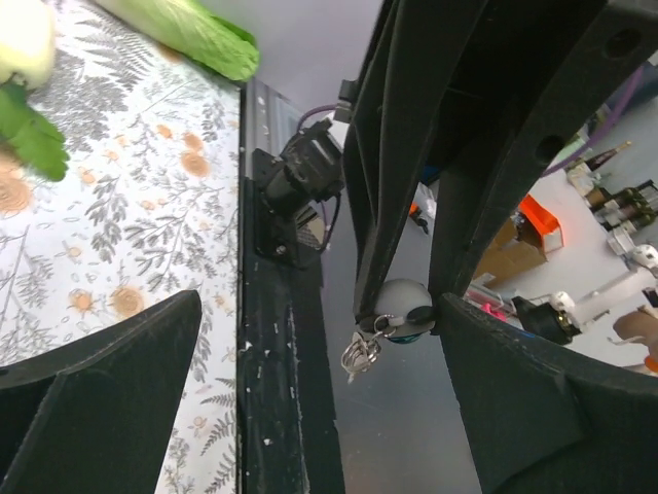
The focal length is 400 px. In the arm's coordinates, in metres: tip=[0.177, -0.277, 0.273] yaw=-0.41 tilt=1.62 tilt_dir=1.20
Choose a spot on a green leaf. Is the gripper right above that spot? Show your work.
Green leaf: pixel (35, 139)
Spot straight below the gripper: (97, 457)
Error right in the image ≈ -0.156 m
Error up in the image ≈ 0.242 m
Image right, in the arm's axes = (cos(yaw), sin(yaw)) = (cos(-0.41), sin(-0.41)) = (0.917, -0.399)
Image up, in the arm's axes = (-sin(yaw), cos(yaw)) = (0.399, 0.917)
Move = error right × image right + error up × image up = -0.156 × (0.917, -0.399) + 0.242 × (0.399, 0.917) = (-0.046, 0.284) m
New position = tip + move = (0.177, -0.277) + (-0.046, 0.284) = (0.131, 0.007) m
Distance to move = √((-0.046)² + 0.284²) = 0.288 m
Lined up (within 0.02 m)? 0.288 ≥ 0.02, so no
